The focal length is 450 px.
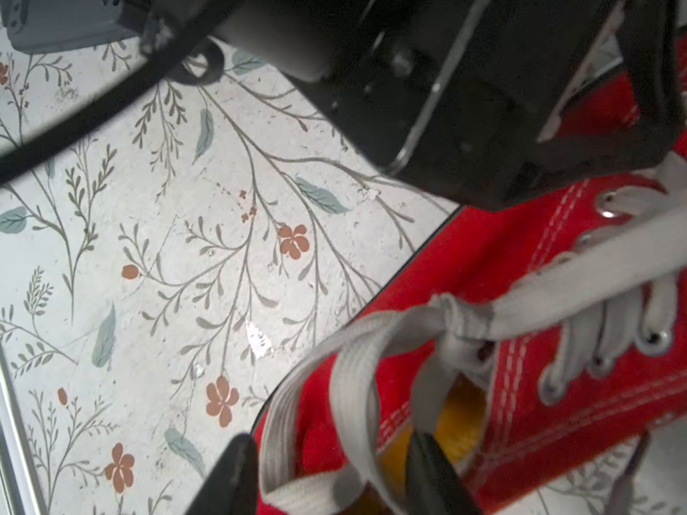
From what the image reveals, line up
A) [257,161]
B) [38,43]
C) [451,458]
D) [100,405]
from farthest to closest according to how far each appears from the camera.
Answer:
1. [38,43]
2. [100,405]
3. [257,161]
4. [451,458]

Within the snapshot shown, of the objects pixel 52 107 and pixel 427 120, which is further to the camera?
pixel 52 107

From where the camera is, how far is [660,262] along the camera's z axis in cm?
10.3

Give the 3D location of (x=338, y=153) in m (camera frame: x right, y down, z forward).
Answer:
(-0.003, -0.044, 0.194)

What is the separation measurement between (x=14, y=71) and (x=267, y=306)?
0.744 ft

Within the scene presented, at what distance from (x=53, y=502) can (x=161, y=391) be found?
82 millimetres

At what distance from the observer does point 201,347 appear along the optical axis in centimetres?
21.1

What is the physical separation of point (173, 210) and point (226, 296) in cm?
5.1

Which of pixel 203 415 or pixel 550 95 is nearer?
pixel 550 95

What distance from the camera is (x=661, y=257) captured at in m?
0.10

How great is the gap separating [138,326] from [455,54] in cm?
20.3

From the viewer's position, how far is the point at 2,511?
244mm

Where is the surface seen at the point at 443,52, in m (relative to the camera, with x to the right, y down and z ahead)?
(0.017, -0.033, 0.073)

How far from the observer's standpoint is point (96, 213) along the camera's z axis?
237 millimetres

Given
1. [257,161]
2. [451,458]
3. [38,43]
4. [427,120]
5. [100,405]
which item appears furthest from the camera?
[38,43]

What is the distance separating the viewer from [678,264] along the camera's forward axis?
0.10m

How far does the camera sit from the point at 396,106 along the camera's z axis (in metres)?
0.08

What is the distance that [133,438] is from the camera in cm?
22.0

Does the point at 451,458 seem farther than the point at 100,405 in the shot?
No

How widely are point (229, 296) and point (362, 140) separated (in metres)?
0.14

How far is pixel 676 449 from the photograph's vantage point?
0.15 meters

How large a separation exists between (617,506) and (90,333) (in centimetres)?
23.5

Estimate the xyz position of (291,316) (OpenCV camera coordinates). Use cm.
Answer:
(-2.3, 2.3, 19.7)
